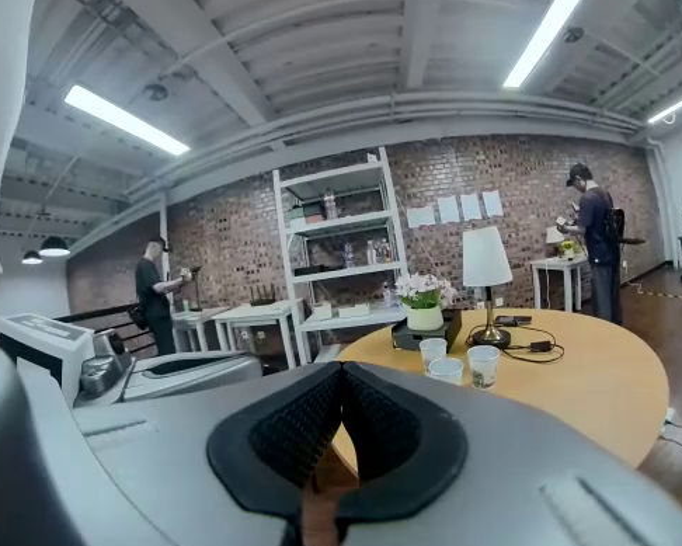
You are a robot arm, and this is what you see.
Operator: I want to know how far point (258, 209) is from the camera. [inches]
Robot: Point (258, 209) sits about 95.4 in away.
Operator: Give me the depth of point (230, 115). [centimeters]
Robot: Close to 191.9 cm.
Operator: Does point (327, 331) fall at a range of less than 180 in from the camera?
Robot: Yes.
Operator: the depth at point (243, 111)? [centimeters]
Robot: Its depth is about 157.9 cm.
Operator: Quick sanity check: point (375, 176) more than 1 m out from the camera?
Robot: Yes.
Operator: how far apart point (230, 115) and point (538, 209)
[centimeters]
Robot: Looks like 380.8 cm.
